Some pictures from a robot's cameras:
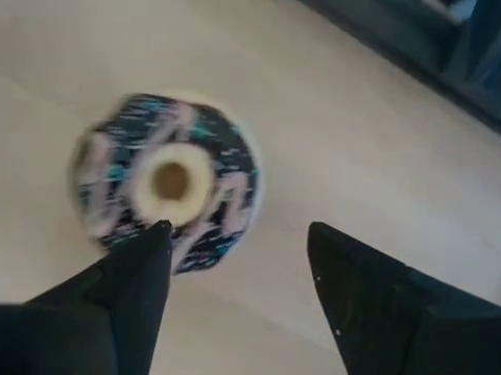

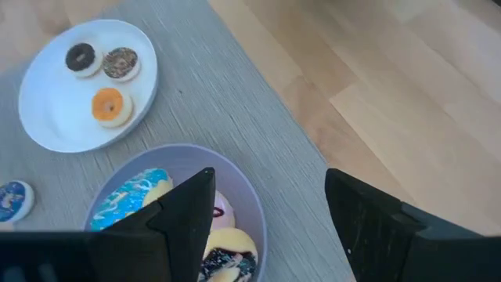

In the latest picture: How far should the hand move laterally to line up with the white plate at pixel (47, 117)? I'd say 292 mm to the left.
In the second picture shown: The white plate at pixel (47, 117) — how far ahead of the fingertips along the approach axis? Approximately 240 mm.
